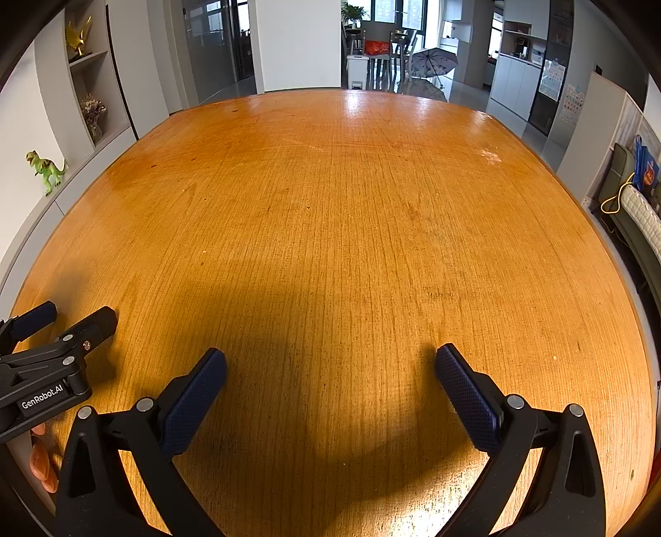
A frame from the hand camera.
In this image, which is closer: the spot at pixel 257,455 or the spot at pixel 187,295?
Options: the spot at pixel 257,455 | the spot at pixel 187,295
the spot at pixel 257,455
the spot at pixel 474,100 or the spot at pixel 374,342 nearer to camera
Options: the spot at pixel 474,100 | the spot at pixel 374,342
the spot at pixel 374,342
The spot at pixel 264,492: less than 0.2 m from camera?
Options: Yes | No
Yes
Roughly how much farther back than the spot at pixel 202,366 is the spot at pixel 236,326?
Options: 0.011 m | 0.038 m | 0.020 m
0.038 m
